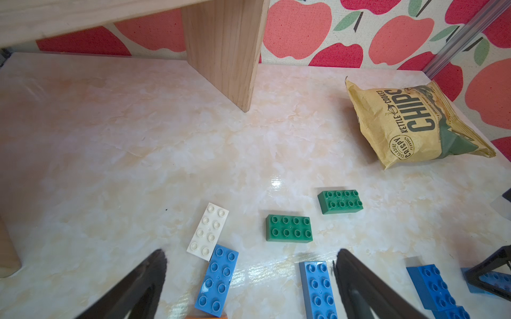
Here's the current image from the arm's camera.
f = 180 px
which direction should the robot hand go, and how much, to face the blue brick at (217, 280) straight on
(in cm) Roughly is fine.
left by 4 cm; down by 13 cm

Side of the white brick at (208, 232) with respect to the end effector: left or right?
left

i need the depth for the blue brick at (217, 280)
(in cm) Roughly is fine.
21 cm

What forward distance along the approach axis separates the fingertips from the white brick at (208, 232)? (in cm) Roughly is fine.
11 cm

